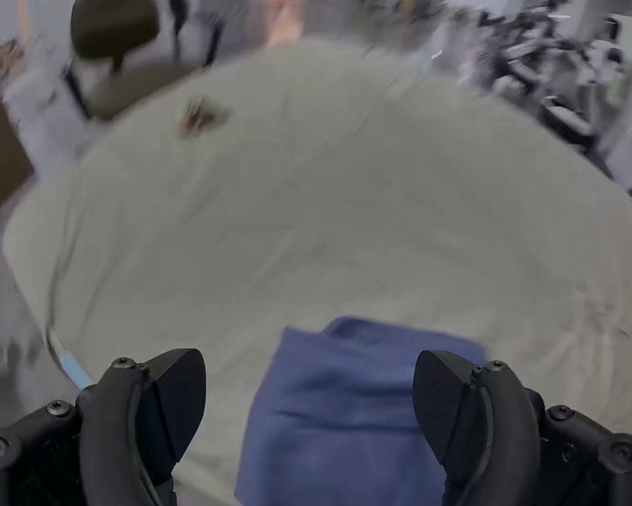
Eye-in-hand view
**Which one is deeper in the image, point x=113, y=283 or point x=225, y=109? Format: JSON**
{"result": "point x=225, y=109"}

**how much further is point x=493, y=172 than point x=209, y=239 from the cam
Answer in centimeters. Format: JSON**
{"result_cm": 14.5}

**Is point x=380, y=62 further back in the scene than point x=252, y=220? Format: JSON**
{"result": true}

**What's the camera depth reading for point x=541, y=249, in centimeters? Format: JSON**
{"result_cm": 34.5}

